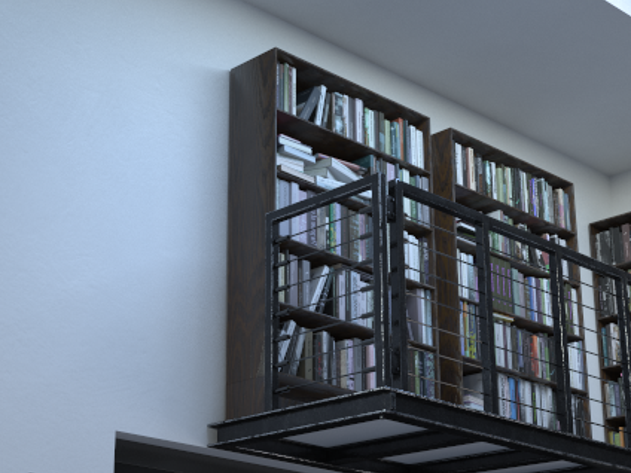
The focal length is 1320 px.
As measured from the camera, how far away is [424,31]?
21.0ft

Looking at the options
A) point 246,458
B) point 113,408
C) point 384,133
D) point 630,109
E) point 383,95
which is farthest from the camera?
point 630,109

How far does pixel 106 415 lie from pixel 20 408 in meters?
0.39

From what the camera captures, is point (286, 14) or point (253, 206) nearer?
point (253, 206)

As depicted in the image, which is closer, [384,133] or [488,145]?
[384,133]

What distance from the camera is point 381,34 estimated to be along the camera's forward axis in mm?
6428

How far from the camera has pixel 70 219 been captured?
505cm

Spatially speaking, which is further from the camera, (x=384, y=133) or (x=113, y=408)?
(x=384, y=133)

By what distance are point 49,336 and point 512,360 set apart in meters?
2.53

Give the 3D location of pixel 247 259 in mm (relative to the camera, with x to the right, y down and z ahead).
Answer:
(-285, 97, 5508)

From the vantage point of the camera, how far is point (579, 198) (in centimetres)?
782

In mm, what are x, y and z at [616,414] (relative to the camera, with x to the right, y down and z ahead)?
(1643, 978, 7381)

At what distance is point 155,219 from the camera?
5370 millimetres

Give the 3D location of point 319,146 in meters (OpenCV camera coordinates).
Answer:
(0.01, -0.41, 5.99)

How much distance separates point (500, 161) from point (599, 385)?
4.85ft

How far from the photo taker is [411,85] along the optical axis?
689cm

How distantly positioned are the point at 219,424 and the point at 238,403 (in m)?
0.13

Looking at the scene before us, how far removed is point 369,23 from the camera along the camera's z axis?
6317 mm

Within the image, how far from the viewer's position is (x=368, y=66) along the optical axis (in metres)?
6.67

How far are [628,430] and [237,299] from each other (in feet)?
5.97

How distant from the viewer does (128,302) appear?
5156 millimetres

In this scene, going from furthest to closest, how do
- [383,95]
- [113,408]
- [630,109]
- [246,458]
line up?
[630,109], [383,95], [246,458], [113,408]

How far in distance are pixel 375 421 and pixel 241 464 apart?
0.70m
